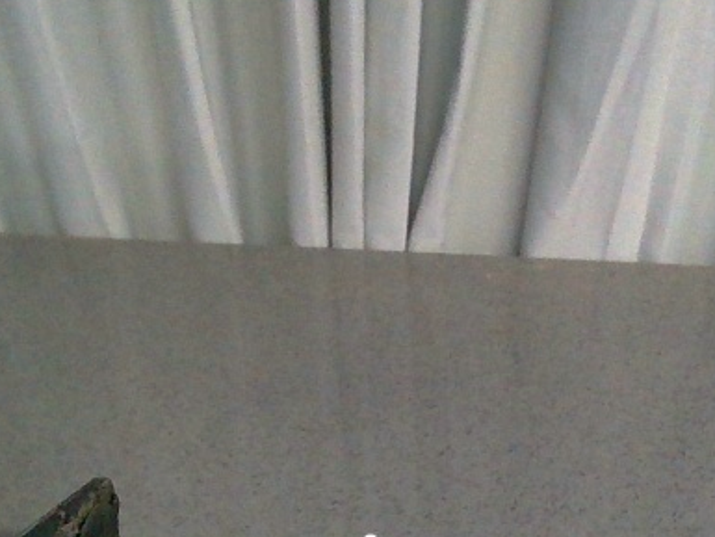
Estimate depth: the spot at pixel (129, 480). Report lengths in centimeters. approximately 42.8 cm
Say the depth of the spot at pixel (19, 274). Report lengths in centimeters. approximately 67.6 cm
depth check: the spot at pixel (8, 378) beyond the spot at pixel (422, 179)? no
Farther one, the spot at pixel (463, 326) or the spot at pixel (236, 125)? the spot at pixel (236, 125)
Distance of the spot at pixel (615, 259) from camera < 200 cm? yes
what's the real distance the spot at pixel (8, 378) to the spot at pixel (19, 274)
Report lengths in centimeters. approximately 17.5 cm
